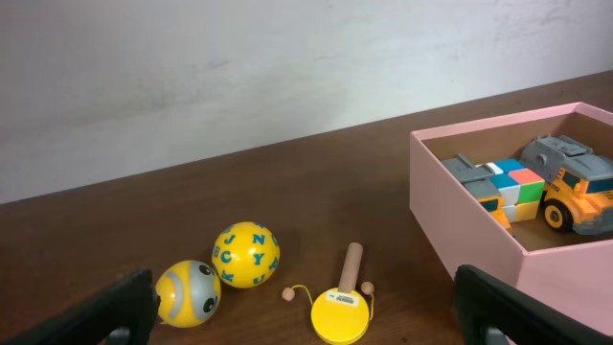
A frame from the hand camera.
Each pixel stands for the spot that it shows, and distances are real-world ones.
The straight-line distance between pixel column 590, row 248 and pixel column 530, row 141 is 21.2 centimetres.
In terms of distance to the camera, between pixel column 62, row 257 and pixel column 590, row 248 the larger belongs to pixel column 62, row 257.
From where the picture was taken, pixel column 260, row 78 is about 56.3 centimetres away.
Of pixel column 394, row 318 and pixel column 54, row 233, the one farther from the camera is pixel column 54, row 233.
